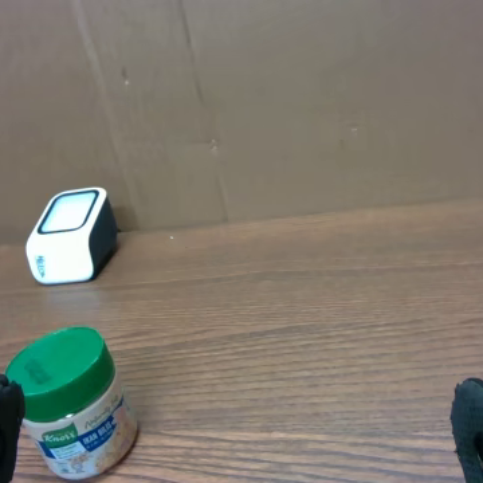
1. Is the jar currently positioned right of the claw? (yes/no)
no
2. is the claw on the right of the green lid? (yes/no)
yes
